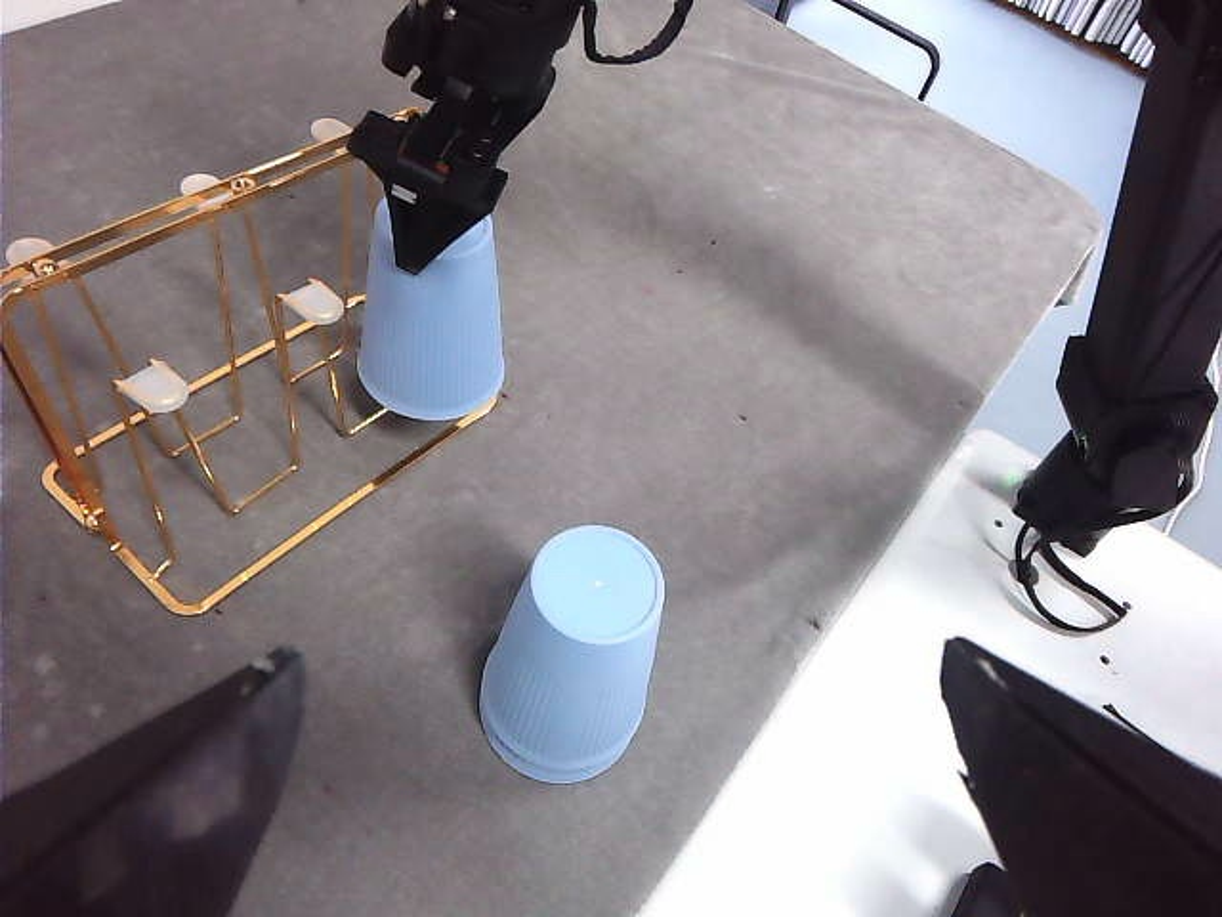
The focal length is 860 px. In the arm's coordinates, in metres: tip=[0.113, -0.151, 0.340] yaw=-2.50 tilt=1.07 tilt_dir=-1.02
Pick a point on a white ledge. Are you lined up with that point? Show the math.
White ledge: at (898, 652)
Spot straight below the gripper: below the image
Gap right in the image ~ 0.212 m
Gap up in the image ~ 0.190 m
Image right, in the arm's axes = (cos(yaw), sin(yaw)) = (cos(-2.50), sin(-2.50)) = (-0.801, -0.598)
Image up, in the arm's axes = (-sin(yaw), cos(yaw)) = (0.598, -0.801)
Move = gap right * image right + gap up * image up = 0.212 * (-0.801, -0.598) + 0.190 * (0.598, -0.801) = (-0.056, -0.279) m
New position = tip + move = (0.113, -0.151) + (-0.056, -0.279) = (0.057, -0.430) m
Distance to move = sqrt((-0.056)**2 + (-0.279)**2) = 0.285 m
Lined up (within 0.02 m)? 0.285 >= 0.02, so no
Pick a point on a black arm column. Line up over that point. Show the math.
Black arm column: at (1146, 287)
Spot straight below the gripper: below the image
Gap right in the image ~ 0.286 m
Gap up in the image ~ 0.293 m
Image right, in the arm's axes = (cos(yaw), sin(yaw)) = (cos(-2.50), sin(-2.50)) = (-0.801, -0.598)
Image up, in the arm's axes = (-sin(yaw), cos(yaw)) = (0.598, -0.801)
Move = gap right * image right + gap up * image up = 0.286 * (-0.801, -0.598) + 0.293 * (0.598, -0.801) = (-0.054, -0.406) m
New position = tip + move = (0.113, -0.151) + (-0.054, -0.406) = (0.059, -0.557) m
Distance to move = sqrt((-0.054)**2 + (-0.406)**2) = 0.410 m
Already lined up (within 0.02 m)? 0.410 >= 0.02, so no
